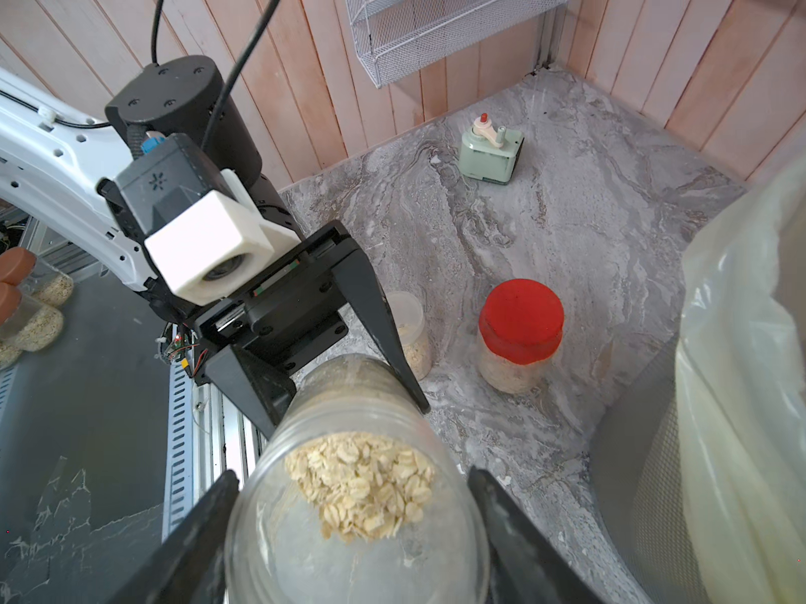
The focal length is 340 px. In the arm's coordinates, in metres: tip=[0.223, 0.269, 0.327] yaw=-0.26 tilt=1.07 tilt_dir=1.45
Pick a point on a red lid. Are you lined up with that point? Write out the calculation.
Red lid: pixel (520, 317)
Spot straight below the gripper: (434, 529)
Gap right in the picture ≈ 0.100 m
Gap up in the picture ≈ 0.145 m
Picture right, in the arm's axes = (cos(yaw), sin(yaw)) = (cos(-0.26), sin(-0.26)) = (0.966, -0.257)
Picture up, in the arm's axes = (-sin(yaw), cos(yaw)) = (0.257, 0.966)
Move = gap right · picture right + gap up · picture up = 0.100 · (0.966, -0.257) + 0.145 · (0.257, 0.966) = (0.134, 0.114) m
New position = tip + move = (0.223, 0.269) + (0.134, 0.114) = (0.357, 0.383) m
Distance to move = √(0.134² + 0.114²) = 0.176 m
Lined up (within 0.02 m)? 0.176 ≥ 0.02, so no
